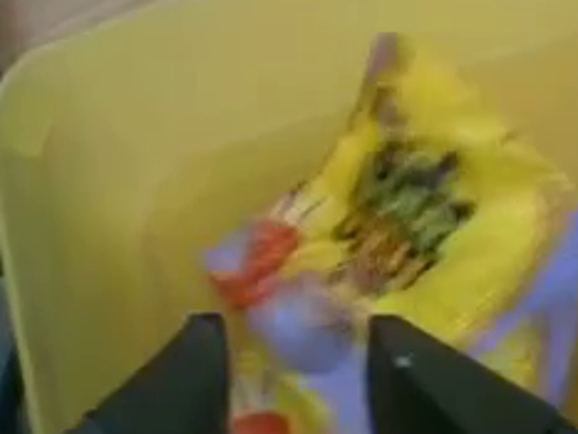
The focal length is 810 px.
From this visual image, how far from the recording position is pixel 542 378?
187 millimetres

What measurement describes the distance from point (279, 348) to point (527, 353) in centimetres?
5.8

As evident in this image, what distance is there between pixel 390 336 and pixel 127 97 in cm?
11.2

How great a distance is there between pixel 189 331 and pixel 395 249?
104 mm

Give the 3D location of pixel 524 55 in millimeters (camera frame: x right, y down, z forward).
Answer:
(61, -42, 214)

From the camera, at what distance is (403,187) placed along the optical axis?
0.20 meters

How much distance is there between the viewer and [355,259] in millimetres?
199

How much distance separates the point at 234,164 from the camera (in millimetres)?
220

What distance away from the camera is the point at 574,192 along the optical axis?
20.4cm

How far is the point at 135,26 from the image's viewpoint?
164 mm

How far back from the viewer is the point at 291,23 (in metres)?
0.18

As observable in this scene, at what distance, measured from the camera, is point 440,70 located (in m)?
0.20

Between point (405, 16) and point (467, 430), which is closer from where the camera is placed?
point (467, 430)

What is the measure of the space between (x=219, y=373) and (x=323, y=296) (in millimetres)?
115

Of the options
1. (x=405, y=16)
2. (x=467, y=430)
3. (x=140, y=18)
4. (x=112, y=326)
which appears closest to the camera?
(x=467, y=430)

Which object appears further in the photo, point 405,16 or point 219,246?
point 219,246

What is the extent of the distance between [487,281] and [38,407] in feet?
0.35

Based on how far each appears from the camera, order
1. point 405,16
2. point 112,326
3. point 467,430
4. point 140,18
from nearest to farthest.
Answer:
point 467,430 < point 140,18 < point 405,16 < point 112,326

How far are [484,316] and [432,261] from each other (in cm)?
1.7

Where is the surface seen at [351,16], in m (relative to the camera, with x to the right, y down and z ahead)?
(0.013, -0.045, 0.180)

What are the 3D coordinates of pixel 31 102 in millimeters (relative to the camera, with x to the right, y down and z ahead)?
(-57, -25, 174)

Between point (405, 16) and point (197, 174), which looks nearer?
point (405, 16)

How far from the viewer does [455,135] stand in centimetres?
19.4
